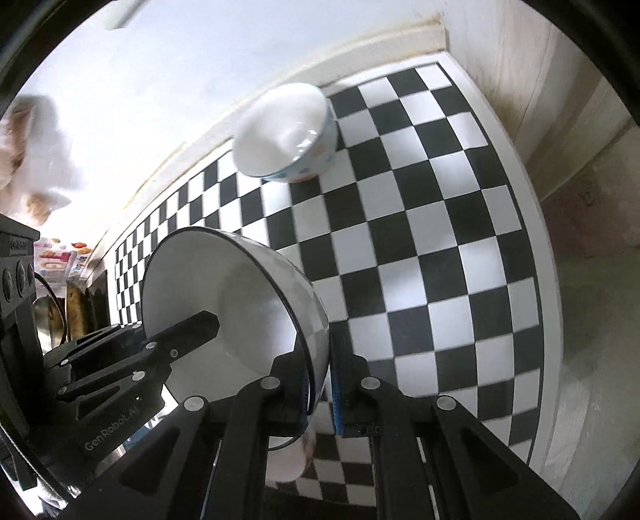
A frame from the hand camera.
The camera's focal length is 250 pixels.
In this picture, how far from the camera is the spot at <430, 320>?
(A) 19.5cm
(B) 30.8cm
(A)
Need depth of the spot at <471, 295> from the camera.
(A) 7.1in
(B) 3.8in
(A)
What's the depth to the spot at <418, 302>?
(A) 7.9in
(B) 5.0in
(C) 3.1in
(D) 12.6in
(A)
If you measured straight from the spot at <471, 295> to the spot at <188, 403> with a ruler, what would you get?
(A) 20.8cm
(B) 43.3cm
(A)
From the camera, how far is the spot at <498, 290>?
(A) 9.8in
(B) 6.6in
(B)
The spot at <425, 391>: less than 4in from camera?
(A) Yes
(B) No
(B)
